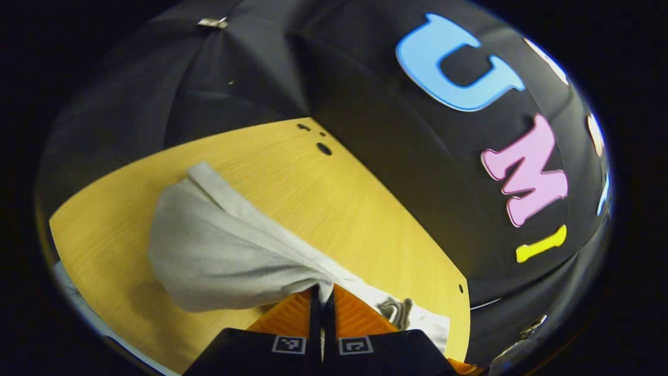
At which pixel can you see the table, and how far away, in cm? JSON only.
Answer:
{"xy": [360, 221], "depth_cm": 41.4}

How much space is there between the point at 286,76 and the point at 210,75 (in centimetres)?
25.1

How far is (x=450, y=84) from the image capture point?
0.365 m

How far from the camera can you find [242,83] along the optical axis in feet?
1.592

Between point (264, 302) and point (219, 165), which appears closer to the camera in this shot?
point (264, 302)

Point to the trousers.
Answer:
(216, 251)

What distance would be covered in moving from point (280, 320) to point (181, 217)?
150 mm

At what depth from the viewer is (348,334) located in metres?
0.063

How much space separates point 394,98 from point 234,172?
460 millimetres

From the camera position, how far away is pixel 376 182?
2.086 ft

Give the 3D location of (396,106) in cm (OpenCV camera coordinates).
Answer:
(17.9, -26.5, 47.9)

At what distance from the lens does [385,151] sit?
1.910 ft

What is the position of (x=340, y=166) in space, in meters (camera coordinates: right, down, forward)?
(0.020, -0.071, 0.539)

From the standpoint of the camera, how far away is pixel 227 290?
11.5cm

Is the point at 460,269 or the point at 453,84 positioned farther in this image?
the point at 460,269

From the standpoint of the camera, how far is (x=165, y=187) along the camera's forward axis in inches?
6.67

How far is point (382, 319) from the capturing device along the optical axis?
0.076m

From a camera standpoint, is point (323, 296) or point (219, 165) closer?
point (323, 296)

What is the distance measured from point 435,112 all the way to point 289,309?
0.561 metres

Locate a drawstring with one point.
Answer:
[396,310]
